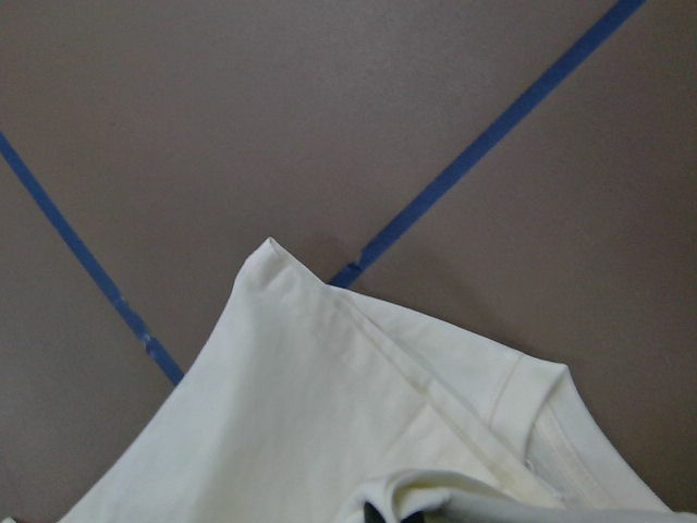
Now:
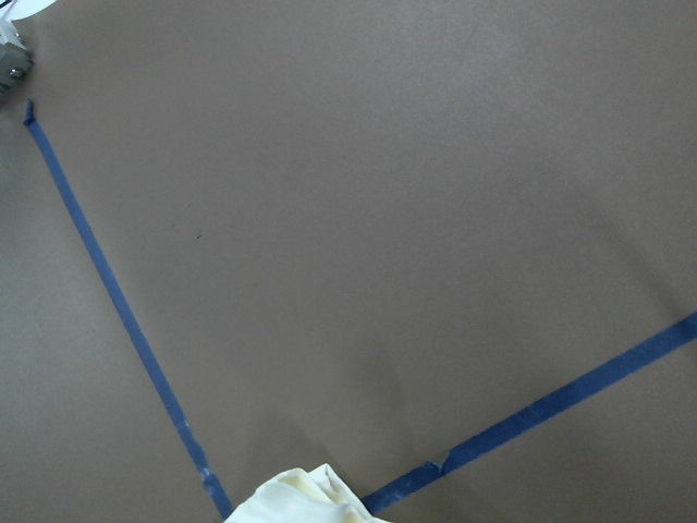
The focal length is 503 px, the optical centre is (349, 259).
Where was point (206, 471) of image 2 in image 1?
[147, 337]
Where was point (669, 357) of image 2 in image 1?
[524, 121]
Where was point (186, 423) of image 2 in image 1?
[122, 297]
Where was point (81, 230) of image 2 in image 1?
out of view
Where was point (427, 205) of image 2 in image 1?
[312, 48]
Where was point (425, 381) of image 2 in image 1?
[332, 197]
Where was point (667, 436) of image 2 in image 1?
[534, 184]
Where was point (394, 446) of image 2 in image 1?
[314, 260]
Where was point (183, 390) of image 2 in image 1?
[115, 268]
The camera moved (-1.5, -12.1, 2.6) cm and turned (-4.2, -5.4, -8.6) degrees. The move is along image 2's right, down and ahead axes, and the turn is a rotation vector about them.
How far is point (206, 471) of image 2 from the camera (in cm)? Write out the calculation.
Match in image 1: (147, 337)
Lens distortion: small
With the camera's turn undone = (147, 337) rotated by (4.2, 5.4, 8.6) degrees = (195, 271)
Shift in y = 271 - 471 = -200 px
Pixels from centre = 271 - 259 = 12 px
Depth = (focal length * move down - pixels from centre * move ahead) / shift = (503 * (-12.1) - 12 * 2.6) / (-200) = (-6086.3 - 31.2) / (-200) = -6117.5 / (-200) = 30.6 cm
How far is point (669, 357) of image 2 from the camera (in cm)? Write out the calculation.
Match in image 1: (524, 121)
Lens distortion: small
With the camera's turn undone = (524, 121) rotated by (4.2, 5.4, 8.6) degrees = (607, 107)
Shift in y = 107 - 357 = -250 px
Pixels from centre = 107 - 259 = -152 px
Depth = (focal length * move down - pixels from centre * move ahead) / shift = (503 * (-12.1) - (-152) * 2.6) / (-250) = (-6086.3 - (-395.2)) / (-250) = -5691.1 / (-250) = 22.8 cm
